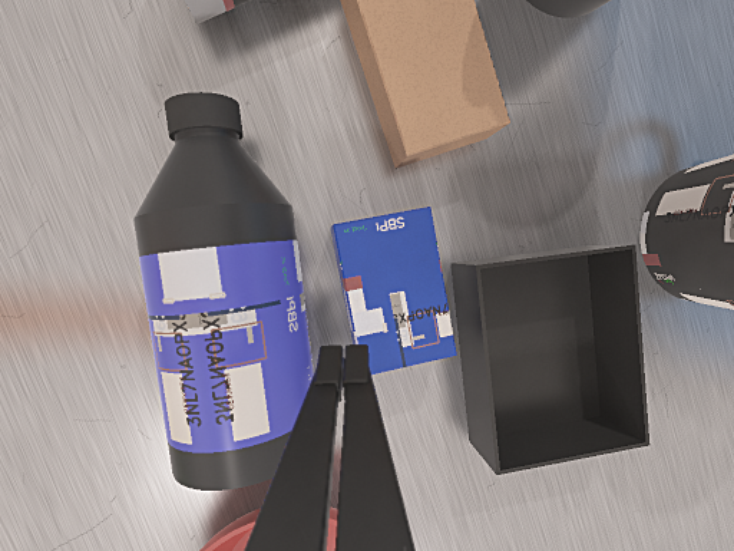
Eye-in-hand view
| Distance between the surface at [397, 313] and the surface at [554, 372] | 11.1cm |
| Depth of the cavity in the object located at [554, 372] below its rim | 3.4cm |
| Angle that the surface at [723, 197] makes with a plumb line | 4 deg |
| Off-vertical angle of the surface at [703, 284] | 4 deg |
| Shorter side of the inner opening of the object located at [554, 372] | 7.9cm |
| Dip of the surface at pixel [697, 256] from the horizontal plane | 86 deg |
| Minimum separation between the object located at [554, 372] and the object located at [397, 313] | 1.2cm |
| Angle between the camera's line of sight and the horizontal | 82 deg |
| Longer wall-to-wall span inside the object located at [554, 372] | 9.9cm |
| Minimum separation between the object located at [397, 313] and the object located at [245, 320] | 1.7cm |
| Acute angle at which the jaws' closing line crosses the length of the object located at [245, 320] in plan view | 86 deg |
